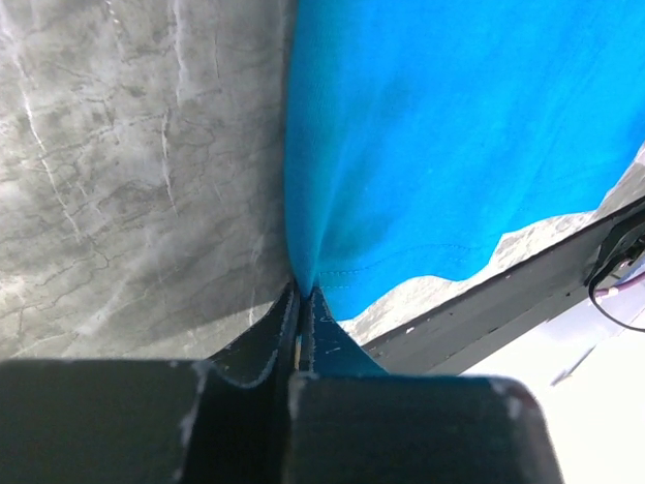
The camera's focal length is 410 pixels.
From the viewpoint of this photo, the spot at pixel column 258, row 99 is 0.098 m away.
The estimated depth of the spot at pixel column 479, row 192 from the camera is 0.177 m.
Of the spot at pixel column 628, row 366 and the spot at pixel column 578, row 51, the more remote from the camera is the spot at pixel column 628, row 366.
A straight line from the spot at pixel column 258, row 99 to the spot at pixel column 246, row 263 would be 0.054 m long.
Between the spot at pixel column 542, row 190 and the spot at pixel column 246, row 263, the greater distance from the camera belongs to the spot at pixel column 542, row 190.
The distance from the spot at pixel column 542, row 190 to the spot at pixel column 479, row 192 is 0.056 m.
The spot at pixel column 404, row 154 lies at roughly 0.140 m from the camera.
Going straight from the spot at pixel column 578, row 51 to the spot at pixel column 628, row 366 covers 0.829 m.
